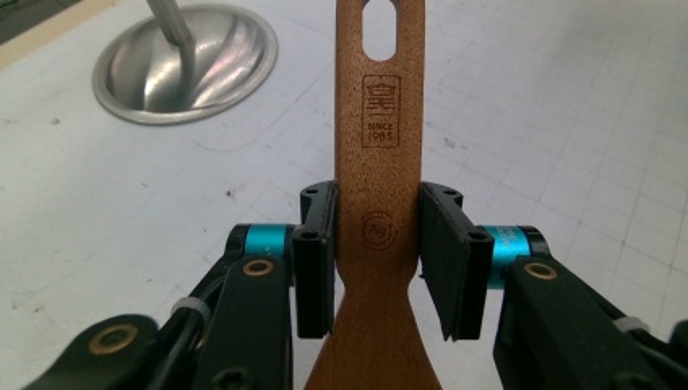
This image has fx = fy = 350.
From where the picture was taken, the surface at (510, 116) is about 24.7 centimetres away.
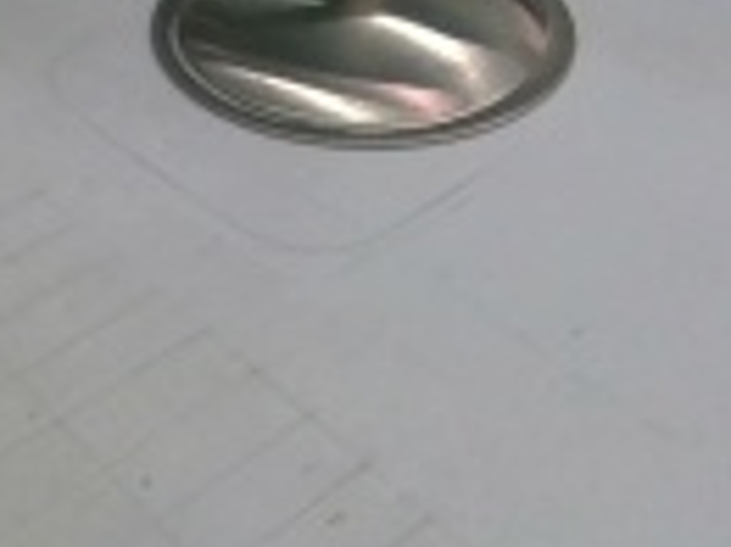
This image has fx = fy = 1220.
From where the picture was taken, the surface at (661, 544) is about 28.3 centimetres away.
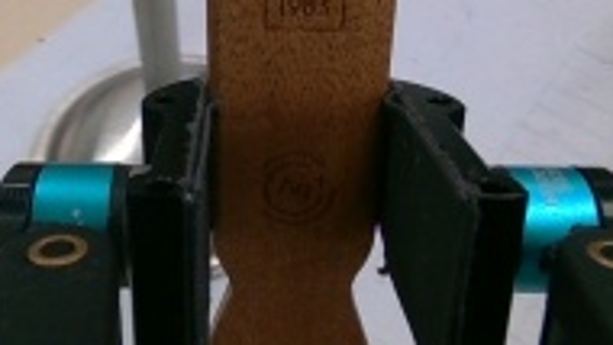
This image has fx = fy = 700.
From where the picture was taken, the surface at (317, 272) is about 9.8 centimetres away.
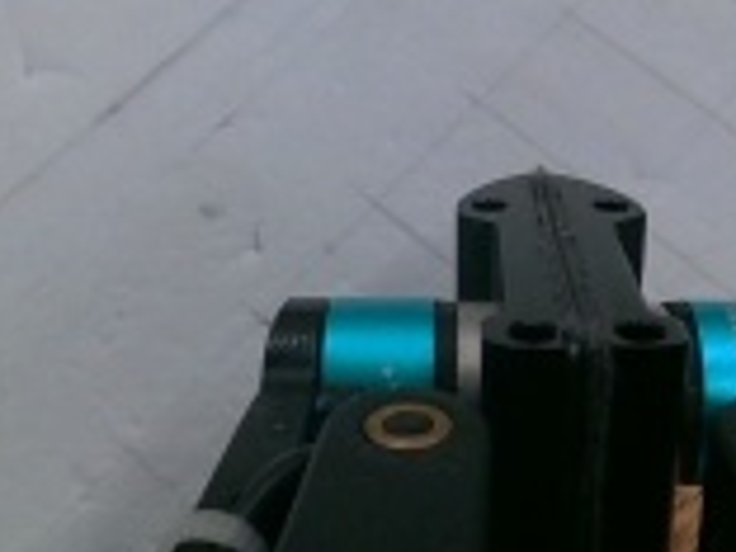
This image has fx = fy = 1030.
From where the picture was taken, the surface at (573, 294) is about 7.7 centimetres away.
